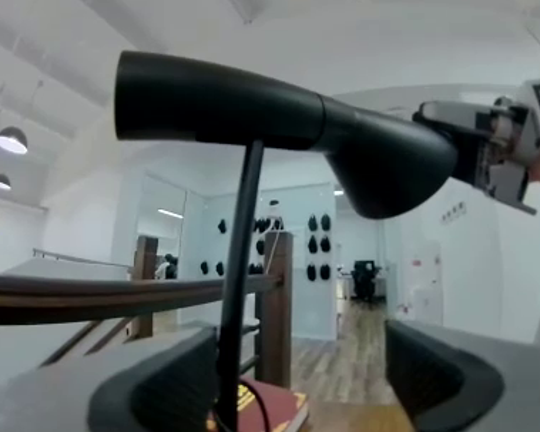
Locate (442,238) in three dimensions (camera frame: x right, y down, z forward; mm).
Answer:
(1684, 223, 1719)

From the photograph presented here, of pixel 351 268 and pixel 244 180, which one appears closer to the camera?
pixel 244 180

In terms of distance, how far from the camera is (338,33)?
4.897 ft

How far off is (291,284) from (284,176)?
2562mm

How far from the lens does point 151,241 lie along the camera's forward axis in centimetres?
205.7

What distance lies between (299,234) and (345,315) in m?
2.513

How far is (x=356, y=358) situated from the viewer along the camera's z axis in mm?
2194

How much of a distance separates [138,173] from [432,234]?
4.184 metres

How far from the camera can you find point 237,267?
116mm

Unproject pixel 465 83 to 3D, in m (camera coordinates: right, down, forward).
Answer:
(1.272, -0.909, 0.959)

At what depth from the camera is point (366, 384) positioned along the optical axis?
62.32 inches

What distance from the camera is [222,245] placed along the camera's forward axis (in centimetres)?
397.1

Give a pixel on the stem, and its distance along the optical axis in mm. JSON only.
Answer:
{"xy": [238, 331], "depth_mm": 111}

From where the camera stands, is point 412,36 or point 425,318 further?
point 425,318

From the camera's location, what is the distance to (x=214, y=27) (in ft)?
7.216

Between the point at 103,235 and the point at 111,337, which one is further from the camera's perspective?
the point at 103,235

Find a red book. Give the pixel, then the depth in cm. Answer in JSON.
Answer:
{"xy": [281, 405], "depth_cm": 37.9}

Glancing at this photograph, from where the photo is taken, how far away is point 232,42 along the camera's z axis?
2100mm

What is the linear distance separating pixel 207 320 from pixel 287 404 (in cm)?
387.6
